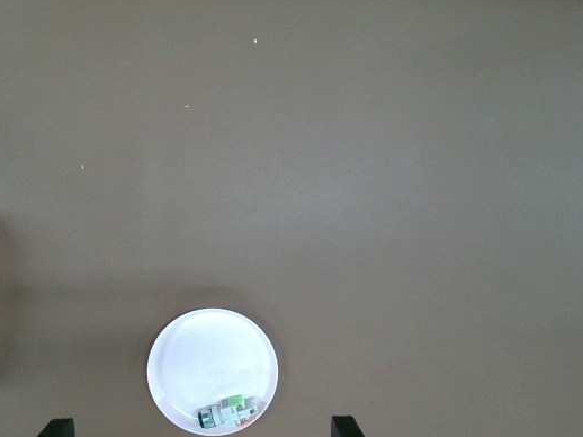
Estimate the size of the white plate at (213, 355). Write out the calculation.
Actual size: about 18.4 cm
Edges: (148, 372), (277, 372)
Size in the image = 277 - 148 = 129 px
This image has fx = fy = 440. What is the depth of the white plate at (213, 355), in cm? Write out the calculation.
Distance from the camera = focal length * actual size / size in the image = 440 * 18.4 / 129 = 62.8 cm
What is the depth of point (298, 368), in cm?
62.9
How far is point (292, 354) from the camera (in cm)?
62.7
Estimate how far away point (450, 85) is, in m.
0.60
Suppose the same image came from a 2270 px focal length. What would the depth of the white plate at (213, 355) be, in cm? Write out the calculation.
Distance from the camera = focal length * actual size / size in the image = 2270 * 18.4 / 129 = 323.8 cm
